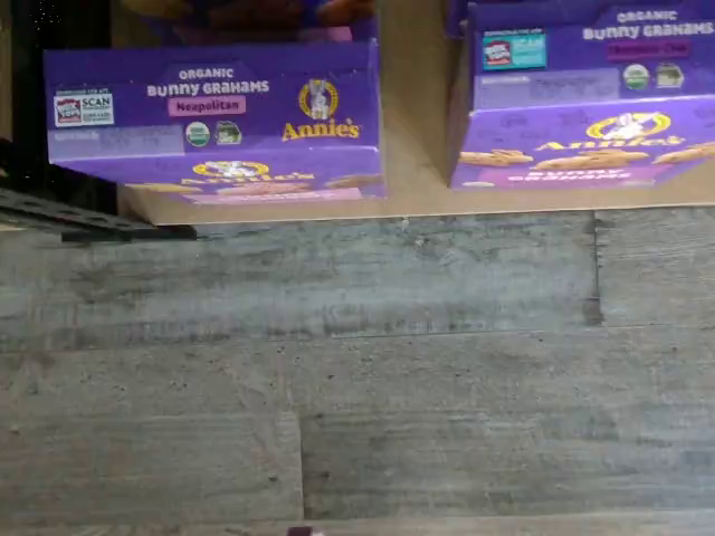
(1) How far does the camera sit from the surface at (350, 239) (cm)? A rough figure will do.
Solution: 54 cm
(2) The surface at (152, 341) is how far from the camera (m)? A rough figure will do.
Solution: 0.55 m
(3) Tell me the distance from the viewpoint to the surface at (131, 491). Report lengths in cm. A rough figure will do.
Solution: 55 cm
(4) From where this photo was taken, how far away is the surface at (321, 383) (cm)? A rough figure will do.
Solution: 54 cm
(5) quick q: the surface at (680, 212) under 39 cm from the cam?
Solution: no
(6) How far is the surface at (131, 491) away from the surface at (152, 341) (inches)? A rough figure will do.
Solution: 5 in
